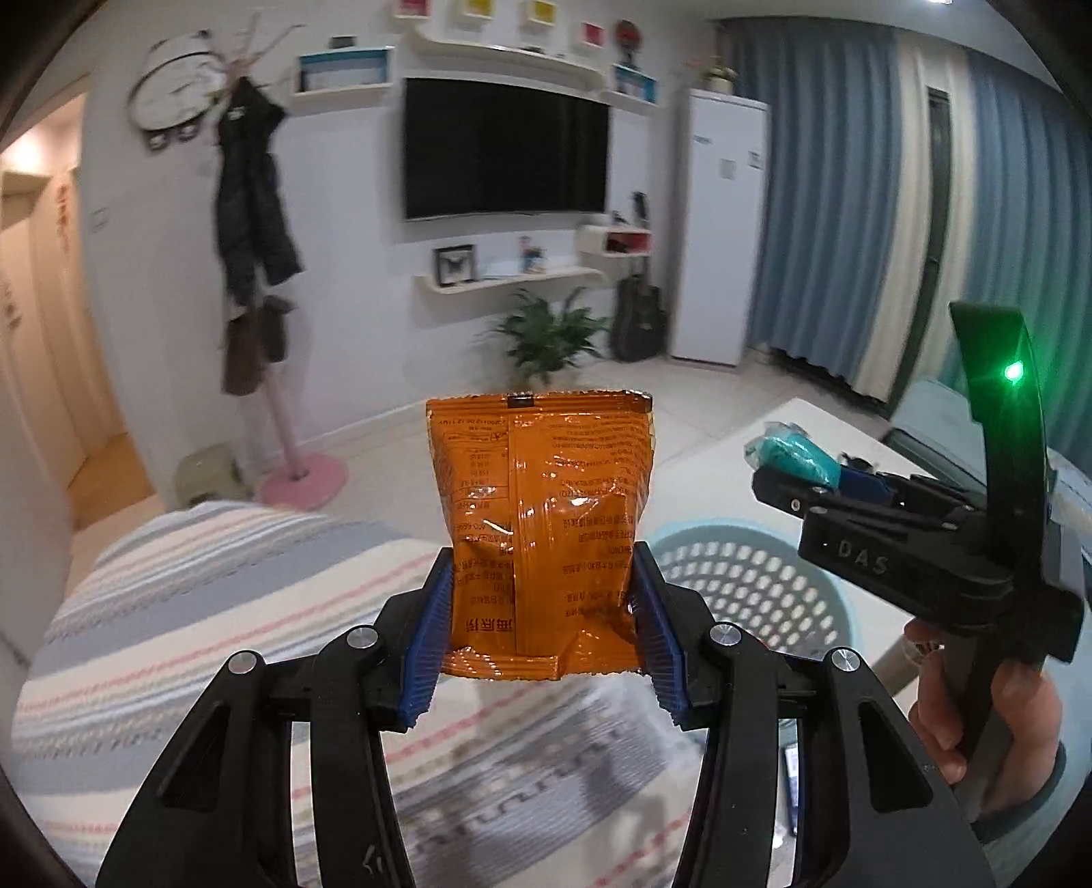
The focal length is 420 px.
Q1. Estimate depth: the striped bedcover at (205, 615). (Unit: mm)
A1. 224 mm.

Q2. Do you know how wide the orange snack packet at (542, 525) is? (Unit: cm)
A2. Something like 4.9 cm.

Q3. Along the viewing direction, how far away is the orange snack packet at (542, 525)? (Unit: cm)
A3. Its depth is about 10.6 cm.

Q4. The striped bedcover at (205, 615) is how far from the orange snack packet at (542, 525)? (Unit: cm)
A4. It comes to 30.6 cm.

